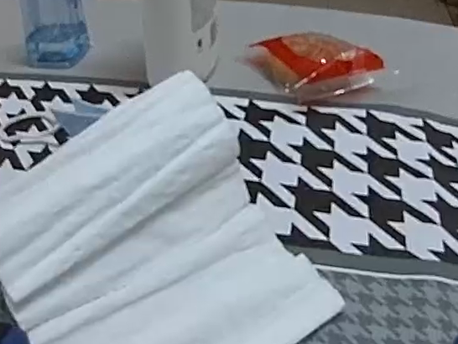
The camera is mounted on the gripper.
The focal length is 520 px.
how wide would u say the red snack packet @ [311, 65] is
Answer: Width-wise, the red snack packet @ [311, 65] comes in at 7 cm.
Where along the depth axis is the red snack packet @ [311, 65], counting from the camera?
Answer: From where the picture was taken, the red snack packet @ [311, 65] is about 31 cm away.
